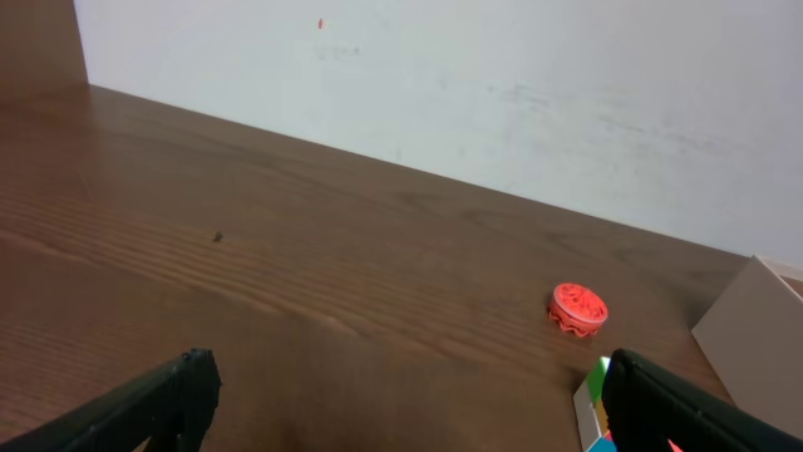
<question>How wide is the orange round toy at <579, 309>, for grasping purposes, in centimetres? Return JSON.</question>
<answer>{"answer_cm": 5.0}</answer>
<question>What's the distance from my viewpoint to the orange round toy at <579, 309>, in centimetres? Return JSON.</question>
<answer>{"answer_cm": 37.7}</answer>
